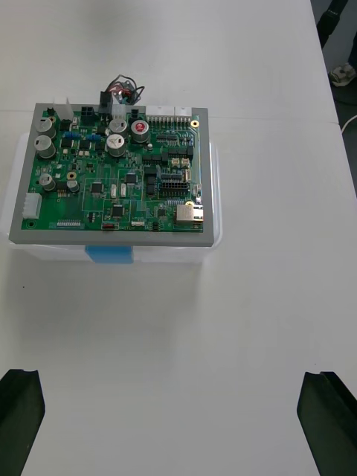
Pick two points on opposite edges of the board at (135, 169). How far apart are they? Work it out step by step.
Real size ≈ 17.0 cm
Edges: (32, 168), (201, 171)
Size in the image = √((201 - 32)² + (171 - 168)²) = 169 px
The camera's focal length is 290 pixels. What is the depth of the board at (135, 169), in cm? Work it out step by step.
Distance = focal length × real size / size in the image = 290 × 17.0 / 169 = 29.2 cm
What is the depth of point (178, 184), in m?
0.285
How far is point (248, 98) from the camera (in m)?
0.521
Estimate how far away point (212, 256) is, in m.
0.419
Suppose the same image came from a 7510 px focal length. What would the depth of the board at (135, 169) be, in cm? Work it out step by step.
Distance = focal length × real size / size in the image = 7510 × 17.0 / 169 = 755.4 cm
